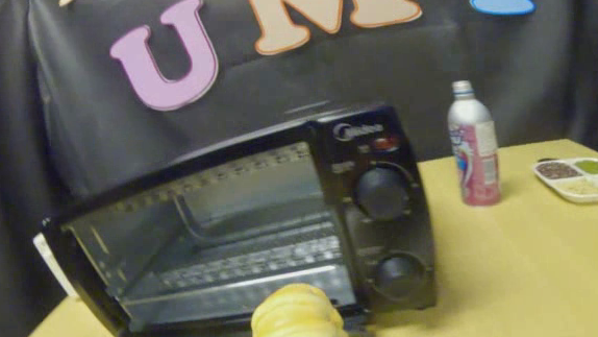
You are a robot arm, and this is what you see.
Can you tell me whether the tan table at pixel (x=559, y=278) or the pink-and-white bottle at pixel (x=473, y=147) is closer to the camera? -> the tan table
